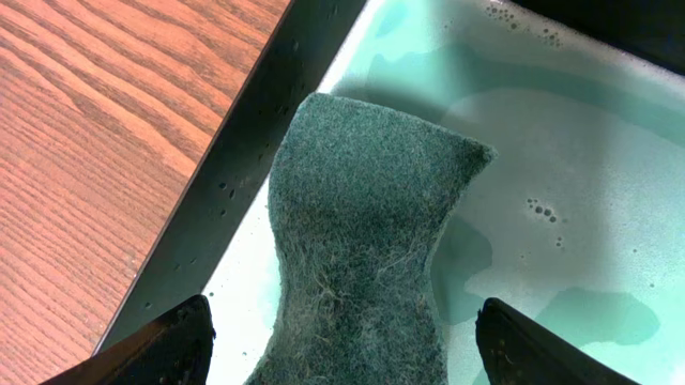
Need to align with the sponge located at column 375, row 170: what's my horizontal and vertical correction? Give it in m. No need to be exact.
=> Right 0.01 m and up 0.03 m.
